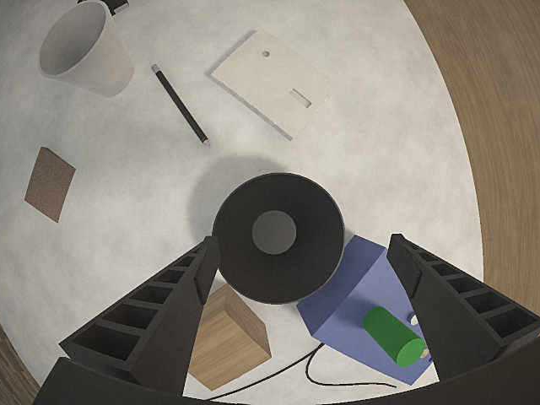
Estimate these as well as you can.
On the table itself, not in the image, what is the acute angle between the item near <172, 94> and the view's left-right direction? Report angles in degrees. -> about 54 degrees
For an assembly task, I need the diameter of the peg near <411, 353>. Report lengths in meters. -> about 0.028 m
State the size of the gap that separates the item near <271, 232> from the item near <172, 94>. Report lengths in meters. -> about 0.064 m
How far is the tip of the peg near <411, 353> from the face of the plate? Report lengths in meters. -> about 0.062 m
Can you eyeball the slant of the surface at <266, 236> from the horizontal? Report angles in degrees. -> about 0 degrees
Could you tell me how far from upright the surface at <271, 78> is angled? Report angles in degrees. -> about 90 degrees
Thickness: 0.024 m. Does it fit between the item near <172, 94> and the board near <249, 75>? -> yes
